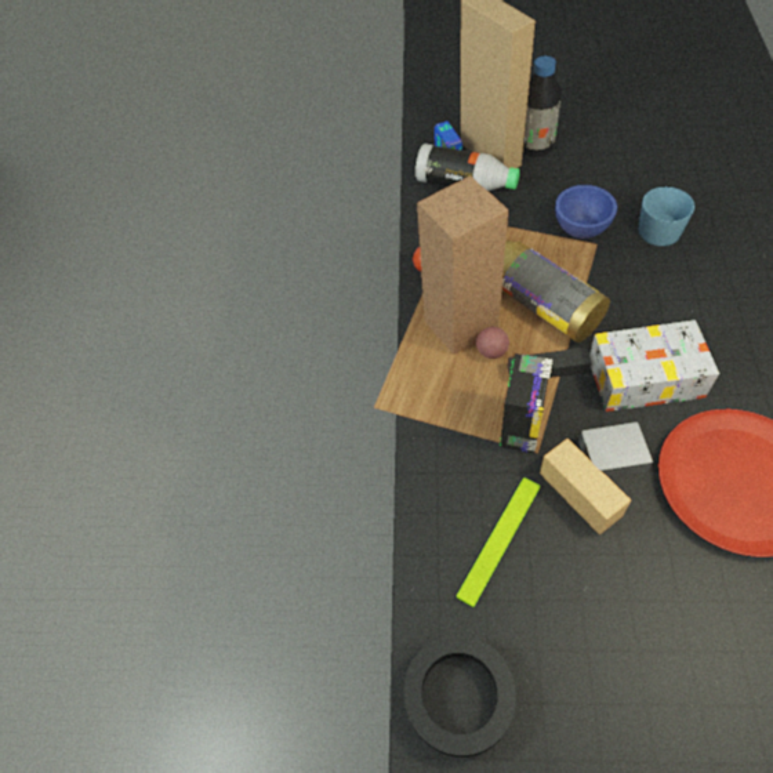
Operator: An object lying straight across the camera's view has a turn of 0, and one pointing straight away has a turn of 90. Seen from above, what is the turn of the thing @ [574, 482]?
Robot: ~54°
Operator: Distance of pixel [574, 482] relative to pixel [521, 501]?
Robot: ~7.0 centimetres
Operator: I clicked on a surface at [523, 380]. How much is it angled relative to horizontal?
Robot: ~0°
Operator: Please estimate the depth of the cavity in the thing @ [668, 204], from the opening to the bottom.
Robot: ~4.6 centimetres
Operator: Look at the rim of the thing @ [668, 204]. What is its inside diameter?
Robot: ~6.7 centimetres
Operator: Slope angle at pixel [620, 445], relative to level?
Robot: ~0°
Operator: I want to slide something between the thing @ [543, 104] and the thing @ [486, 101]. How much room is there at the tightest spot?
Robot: ~2.2 centimetres
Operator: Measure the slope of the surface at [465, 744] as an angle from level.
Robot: ~0°
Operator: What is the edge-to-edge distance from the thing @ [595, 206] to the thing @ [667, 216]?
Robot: ~3.6 centimetres
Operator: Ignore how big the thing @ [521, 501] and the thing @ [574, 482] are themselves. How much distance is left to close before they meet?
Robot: ~1.4 centimetres
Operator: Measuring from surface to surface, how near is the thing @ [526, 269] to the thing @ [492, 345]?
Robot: ~5.3 centimetres
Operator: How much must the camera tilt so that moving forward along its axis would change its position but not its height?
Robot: ~57°
